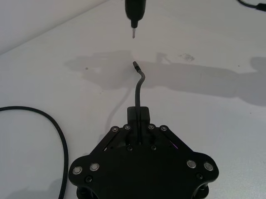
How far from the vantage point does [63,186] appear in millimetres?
166

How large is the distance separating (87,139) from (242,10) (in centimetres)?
57.7

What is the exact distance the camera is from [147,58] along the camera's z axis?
0.988 ft

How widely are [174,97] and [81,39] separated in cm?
21.8

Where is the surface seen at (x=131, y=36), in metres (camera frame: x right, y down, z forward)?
(-0.005, -0.127, 0.344)

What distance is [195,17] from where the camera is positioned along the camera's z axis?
43.2cm

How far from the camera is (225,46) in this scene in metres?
0.352

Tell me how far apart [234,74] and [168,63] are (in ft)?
0.397

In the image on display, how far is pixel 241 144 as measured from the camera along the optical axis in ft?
0.678

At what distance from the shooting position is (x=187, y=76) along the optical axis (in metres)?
0.279

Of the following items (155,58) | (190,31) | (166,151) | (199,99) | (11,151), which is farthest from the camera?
(190,31)

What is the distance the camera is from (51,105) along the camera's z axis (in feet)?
0.737

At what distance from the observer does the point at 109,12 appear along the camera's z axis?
0.409m

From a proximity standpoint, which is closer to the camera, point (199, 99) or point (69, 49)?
point (199, 99)

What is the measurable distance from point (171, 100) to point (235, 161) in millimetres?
109

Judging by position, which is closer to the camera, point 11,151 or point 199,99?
point 11,151

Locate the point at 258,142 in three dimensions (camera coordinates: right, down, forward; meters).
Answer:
(0.163, 0.059, 0.212)
